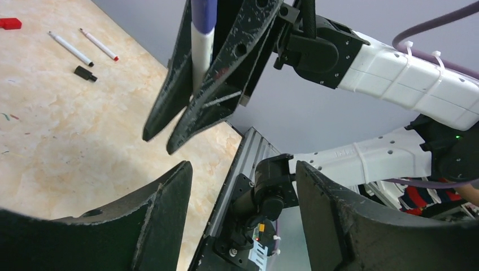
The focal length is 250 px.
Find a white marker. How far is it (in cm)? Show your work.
Location: (87, 34)
Edges: (80, 28), (117, 59)
Size in pixels = sqrt((117 - 80)^2 + (59 - 28)^2) = 48 px
Real size ≈ 9.2 cm
Distance from the camera = focal length * real size / size in pixels = 250 * 9.2 / 48 = 47.9 cm
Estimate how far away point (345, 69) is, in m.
0.261
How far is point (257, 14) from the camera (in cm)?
15.6
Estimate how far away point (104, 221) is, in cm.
6.0
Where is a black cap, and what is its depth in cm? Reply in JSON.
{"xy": [80, 71], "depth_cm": 41.3}
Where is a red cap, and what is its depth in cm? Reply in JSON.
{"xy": [12, 22], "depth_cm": 38.0}
